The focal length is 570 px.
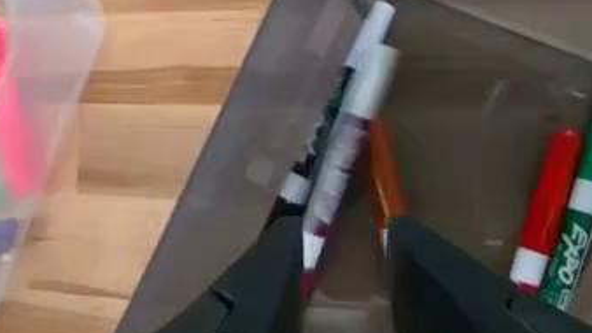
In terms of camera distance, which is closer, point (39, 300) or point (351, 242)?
point (351, 242)

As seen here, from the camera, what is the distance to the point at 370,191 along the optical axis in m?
0.234

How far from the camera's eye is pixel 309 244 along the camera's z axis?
23.0 cm

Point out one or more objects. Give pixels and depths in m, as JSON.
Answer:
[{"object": "white-barrelled marker", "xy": [342, 130], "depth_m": 0.228}, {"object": "bin", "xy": [496, 107], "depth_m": 0.224}]

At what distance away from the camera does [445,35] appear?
0.230 metres

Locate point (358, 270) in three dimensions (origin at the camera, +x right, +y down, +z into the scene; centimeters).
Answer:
(2.5, 4.2, 23.2)

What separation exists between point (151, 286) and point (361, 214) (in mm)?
101

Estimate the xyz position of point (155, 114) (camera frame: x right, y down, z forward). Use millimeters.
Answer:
(-65, -24, 262)

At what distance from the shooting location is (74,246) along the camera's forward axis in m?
0.268

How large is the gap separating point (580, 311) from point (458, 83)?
0.318 feet

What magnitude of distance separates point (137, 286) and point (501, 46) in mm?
188

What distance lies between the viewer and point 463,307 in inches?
2.73

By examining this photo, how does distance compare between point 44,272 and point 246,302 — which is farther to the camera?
point 44,272

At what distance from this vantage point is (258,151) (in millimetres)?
249

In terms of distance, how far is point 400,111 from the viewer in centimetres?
23.3

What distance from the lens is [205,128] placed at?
25.6 cm

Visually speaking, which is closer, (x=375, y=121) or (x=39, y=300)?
(x=375, y=121)

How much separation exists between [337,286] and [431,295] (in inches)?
6.20
